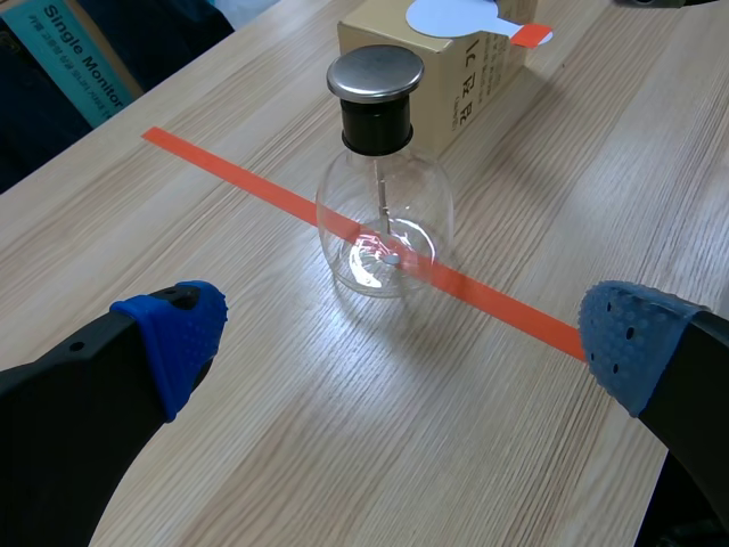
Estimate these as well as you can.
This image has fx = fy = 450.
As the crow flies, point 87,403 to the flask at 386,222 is 219 mm.
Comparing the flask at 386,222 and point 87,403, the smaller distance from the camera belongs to point 87,403.
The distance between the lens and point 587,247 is 333 mm.
